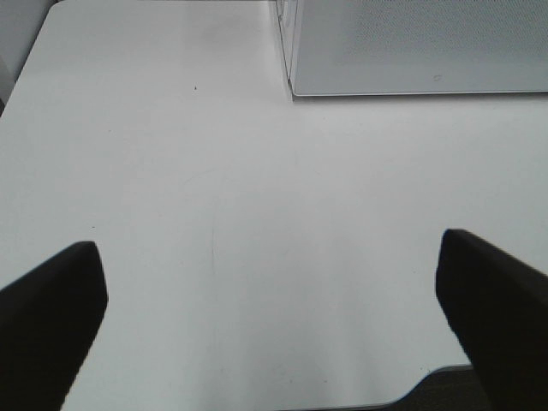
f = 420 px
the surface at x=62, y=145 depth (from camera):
47 centimetres.
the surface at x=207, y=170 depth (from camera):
46 centimetres.
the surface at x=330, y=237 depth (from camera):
40 centimetres.
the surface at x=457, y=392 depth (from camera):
34 centimetres.
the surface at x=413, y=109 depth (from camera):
53 centimetres.
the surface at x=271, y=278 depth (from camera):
37 centimetres.
